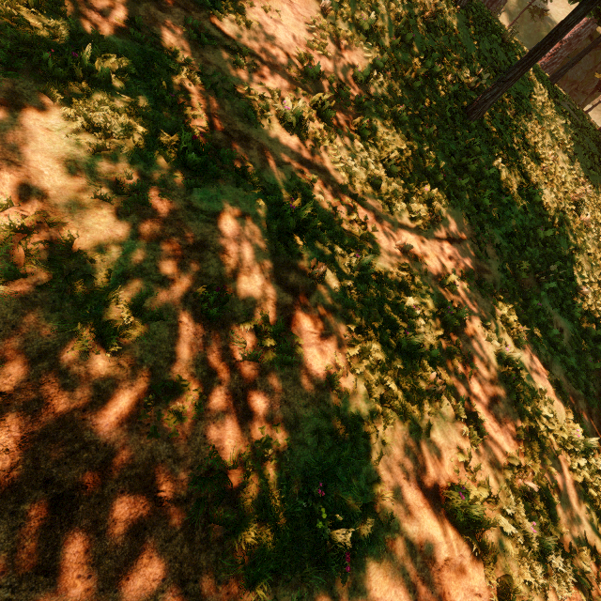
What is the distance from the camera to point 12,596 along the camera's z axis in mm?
2361

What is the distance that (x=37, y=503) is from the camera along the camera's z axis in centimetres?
263

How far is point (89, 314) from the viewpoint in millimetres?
3441

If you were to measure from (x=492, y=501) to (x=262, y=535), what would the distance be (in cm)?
408

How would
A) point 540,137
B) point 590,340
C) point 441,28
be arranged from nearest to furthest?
point 590,340 → point 441,28 → point 540,137

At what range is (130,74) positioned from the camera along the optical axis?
5320 millimetres

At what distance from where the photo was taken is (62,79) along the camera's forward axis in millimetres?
4535

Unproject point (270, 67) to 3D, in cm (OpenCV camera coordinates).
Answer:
(-74, -582, 749)

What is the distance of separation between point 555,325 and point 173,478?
39.1 ft

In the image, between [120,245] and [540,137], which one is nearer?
[120,245]

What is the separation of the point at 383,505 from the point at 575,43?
1380 inches

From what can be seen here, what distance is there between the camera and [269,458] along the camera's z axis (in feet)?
12.2

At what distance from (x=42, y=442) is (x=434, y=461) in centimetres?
520

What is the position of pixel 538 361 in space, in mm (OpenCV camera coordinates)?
(6350, 1616, 8016)

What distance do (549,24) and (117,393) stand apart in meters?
47.1

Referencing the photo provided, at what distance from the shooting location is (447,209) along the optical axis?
9.34m

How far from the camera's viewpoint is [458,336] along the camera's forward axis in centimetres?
670

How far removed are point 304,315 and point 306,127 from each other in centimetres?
509

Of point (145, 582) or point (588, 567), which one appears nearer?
point (145, 582)

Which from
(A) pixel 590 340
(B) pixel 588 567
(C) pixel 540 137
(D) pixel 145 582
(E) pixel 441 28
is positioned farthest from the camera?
(C) pixel 540 137

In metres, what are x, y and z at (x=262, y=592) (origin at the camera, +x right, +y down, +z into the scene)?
(-0.39, 2.96, 3.05)

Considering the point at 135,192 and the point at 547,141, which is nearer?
the point at 135,192

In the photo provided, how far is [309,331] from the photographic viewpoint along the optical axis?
15.8 feet
